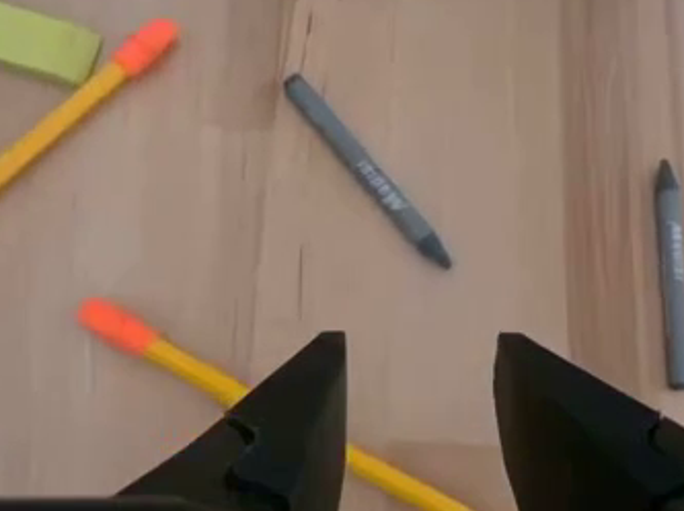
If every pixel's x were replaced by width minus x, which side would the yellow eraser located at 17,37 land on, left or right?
Right.

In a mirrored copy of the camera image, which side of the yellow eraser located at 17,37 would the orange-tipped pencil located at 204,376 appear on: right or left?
Left.

